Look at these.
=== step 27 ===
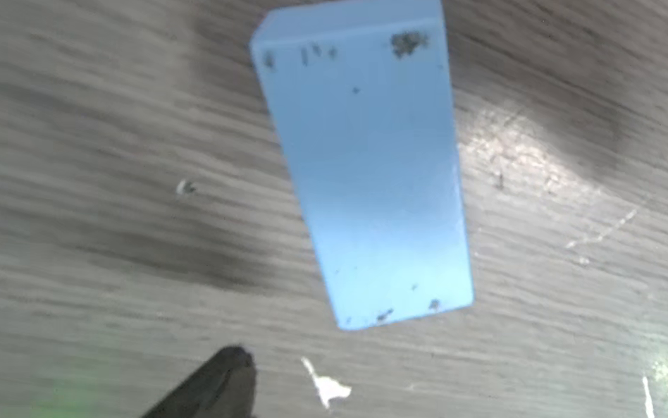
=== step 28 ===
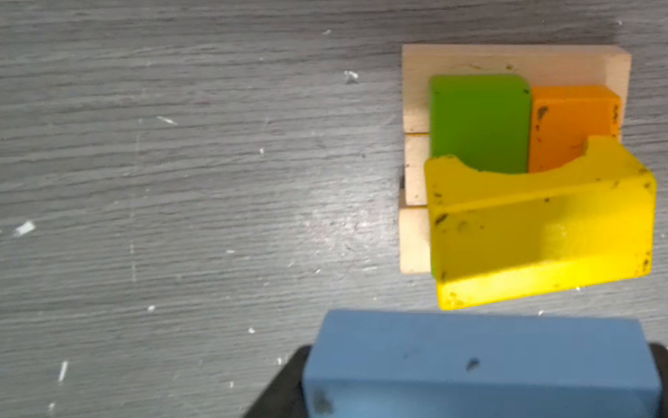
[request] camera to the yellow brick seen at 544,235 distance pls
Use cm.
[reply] Around 11.5 cm
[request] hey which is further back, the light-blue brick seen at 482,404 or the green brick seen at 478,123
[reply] The green brick
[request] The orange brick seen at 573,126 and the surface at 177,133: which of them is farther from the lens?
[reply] The surface at 177,133
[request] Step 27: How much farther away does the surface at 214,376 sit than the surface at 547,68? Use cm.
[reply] Around 2.3 cm
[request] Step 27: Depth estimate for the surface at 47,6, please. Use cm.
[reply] Around 8.6 cm
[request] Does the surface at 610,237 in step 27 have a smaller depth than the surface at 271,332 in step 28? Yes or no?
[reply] Yes
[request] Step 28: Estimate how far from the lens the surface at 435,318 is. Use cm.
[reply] Around 8.8 cm
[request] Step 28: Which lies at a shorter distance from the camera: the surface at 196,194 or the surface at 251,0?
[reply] The surface at 251,0
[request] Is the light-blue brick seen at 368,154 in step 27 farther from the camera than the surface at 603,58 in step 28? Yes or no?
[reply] No
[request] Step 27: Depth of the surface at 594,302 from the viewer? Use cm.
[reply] Around 12.2 cm
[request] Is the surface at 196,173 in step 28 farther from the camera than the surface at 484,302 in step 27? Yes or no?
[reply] Yes
